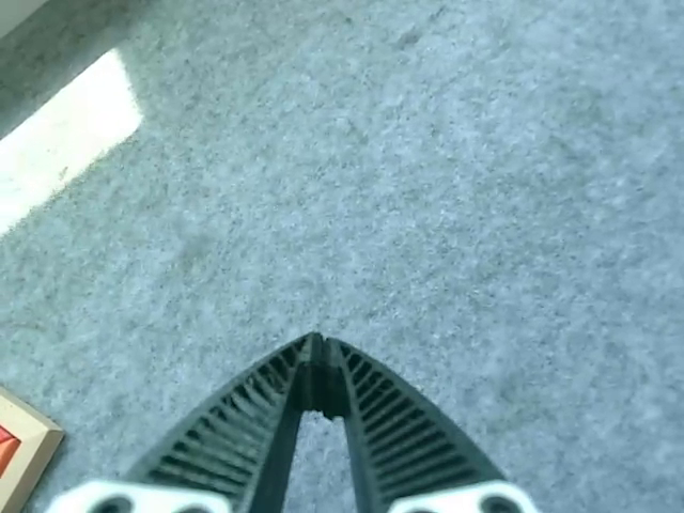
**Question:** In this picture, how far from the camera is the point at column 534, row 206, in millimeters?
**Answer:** around 176 mm

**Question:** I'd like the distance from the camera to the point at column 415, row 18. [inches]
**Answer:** around 9.3 in

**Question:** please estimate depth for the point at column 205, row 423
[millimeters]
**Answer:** around 93 mm

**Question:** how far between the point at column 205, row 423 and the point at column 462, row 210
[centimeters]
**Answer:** around 12.5 cm

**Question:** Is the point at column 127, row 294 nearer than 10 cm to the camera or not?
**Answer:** no

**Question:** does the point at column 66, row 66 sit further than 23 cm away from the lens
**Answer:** yes

